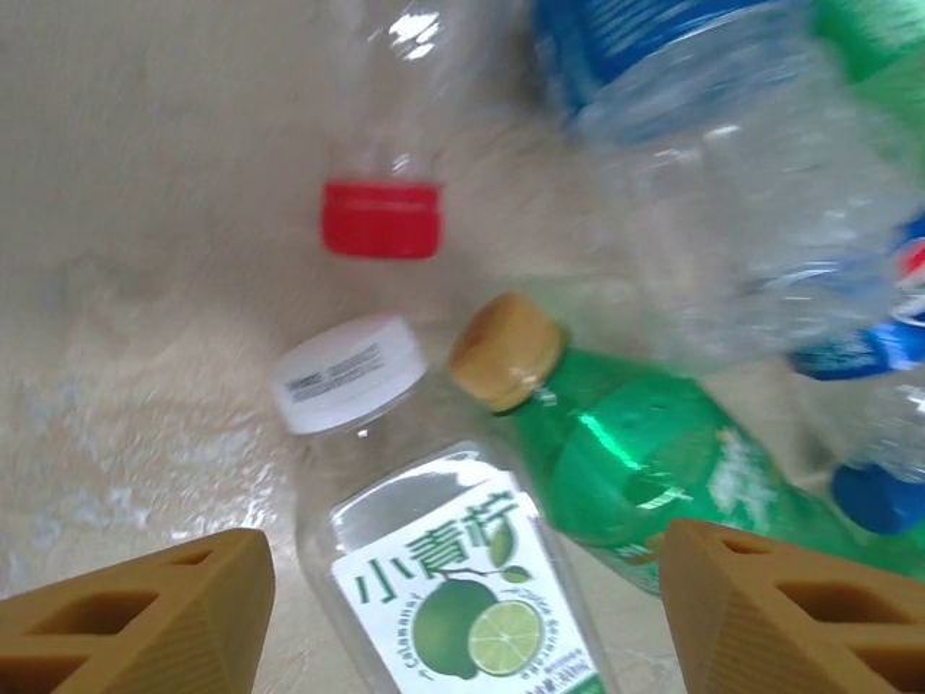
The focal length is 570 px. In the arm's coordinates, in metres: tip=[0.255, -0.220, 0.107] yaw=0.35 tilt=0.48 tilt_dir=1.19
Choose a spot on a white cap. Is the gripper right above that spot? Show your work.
White cap: at (351, 369)
Spot straight below the gripper: (392, 457)
Gap right in the picture ≈ -0.010 m
Gap up in the picture ≈ 0.023 m
Picture right, in the arm's axes = (cos(yaw), sin(yaw)) = (cos(0.35), sin(0.35)) = (0.939, 0.343)
Picture up, in the arm's axes = (-sin(yaw), cos(yaw)) = (-0.343, 0.939)
Move = gap right × picture right + gap up × picture up = -0.010 × (0.939, 0.343) + 0.023 × (-0.343, 0.939) = (-0.017, 0.018) m
Goal = tip + move = (0.255, -0.220) + (-0.017, 0.018) = (0.238, -0.202) m
Length of the move = √((-0.017)² + 0.018²) = 0.025 m
Lined up (within 0.02 m)? 0.025 ≥ 0.02, so no
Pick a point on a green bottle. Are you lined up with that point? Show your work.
Green bottle: at (630, 451)
Spot straight below the gripper: (392, 457)
Gap right in the picture ≈ 0.061 m
Gap up in the picture ≈ 0.000 m
Picture right, in the arm's axes = (cos(yaw), sin(yaw)) = (cos(0.35), sin(0.35)) = (0.939, 0.343)
Picture up, in the arm's axes = (-sin(yaw), cos(yaw)) = (-0.343, 0.939)
Move = gap right × picture right + gap up × picture up = 0.061 × (0.939, 0.343) + 0.000 × (-0.343, 0.939) = (0.057, 0.021) m
Goal = tip + move = (0.255, -0.220) + (0.057, 0.021) = (0.312, -0.199) m
Length of the move = √(0.057² + 0.021²) = 0.061 m
Lined up (within 0.02 m)? 0.061 ≥ 0.02, so no
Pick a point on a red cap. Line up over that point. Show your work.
Red cap: at (370, 217)
Spot straight below the gripper: (392, 457)
Gap right in the picture ≈ -0.004 m
Gap up in the picture ≈ 0.060 m
Picture right, in the arm's axes = (cos(yaw), sin(yaw)) = (cos(0.35), sin(0.35)) = (0.939, 0.343)
Picture up, in the arm's axes = (-sin(yaw), cos(yaw)) = (-0.343, 0.939)
Move = gap right × picture right + gap up × picture up = -0.004 × (0.939, 0.343) + 0.060 × (-0.343, 0.939) = (-0.024, 0.055) m
Goal = tip + move = (0.255, -0.220) + (-0.024, 0.055) = (0.231, -0.165) m
Length of the move = √((-0.024)² + 0.055²) = 0.060 m
Already lined up (within 0.02 m)? 0.060 ≥ 0.02, so no
